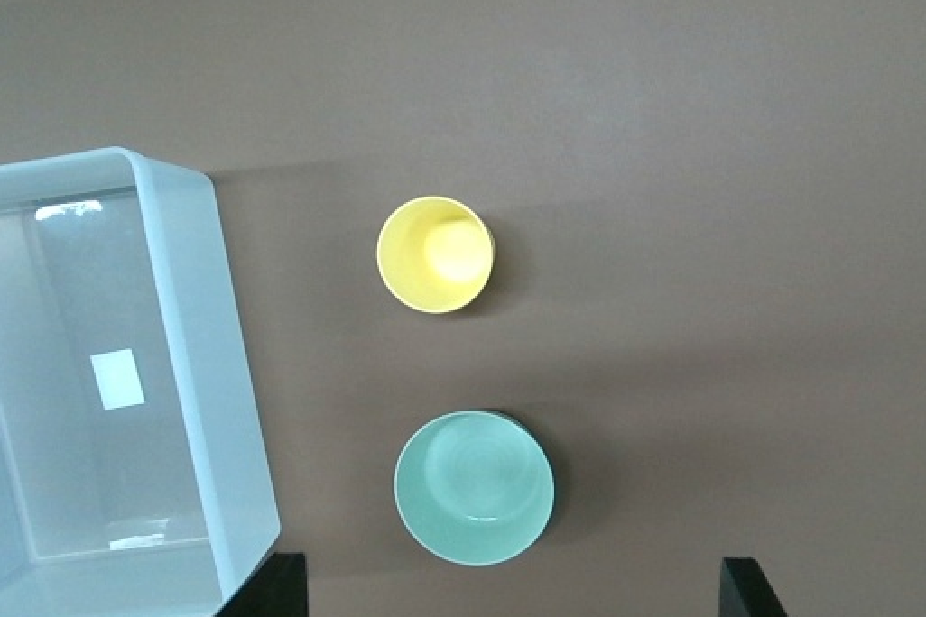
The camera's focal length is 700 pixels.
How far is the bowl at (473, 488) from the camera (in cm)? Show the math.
Real span ~ 11.7 cm
Opposite edges: (474, 412), (474, 565)
Apparent span = 565 - 412 = 153 px
Depth = focal length * real span / apparent span = 700 * 11.7 / 153 = 53.5 cm
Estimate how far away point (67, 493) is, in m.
0.58
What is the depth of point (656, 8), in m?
0.51
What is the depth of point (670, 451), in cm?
55.4
